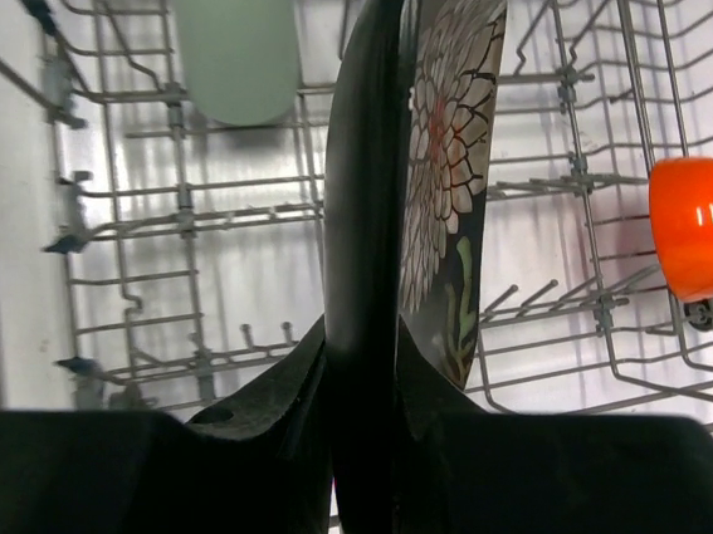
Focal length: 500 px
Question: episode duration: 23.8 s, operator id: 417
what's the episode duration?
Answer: 23.8 s

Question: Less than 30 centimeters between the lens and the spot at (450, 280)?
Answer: Yes

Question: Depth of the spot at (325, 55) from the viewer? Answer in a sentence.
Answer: The camera is separated from the spot at (325, 55) by 38.5 centimeters.

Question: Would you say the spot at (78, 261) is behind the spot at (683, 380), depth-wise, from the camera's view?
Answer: No

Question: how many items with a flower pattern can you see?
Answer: There is one item with a flower pattern.

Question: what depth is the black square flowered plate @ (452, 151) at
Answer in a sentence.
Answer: The estimated depth of the black square flowered plate @ (452, 151) from the camera is 18.0 centimeters.

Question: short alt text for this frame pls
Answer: Gripper holding a plate over a wire dish rack

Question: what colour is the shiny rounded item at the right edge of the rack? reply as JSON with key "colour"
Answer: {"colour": "orange"}

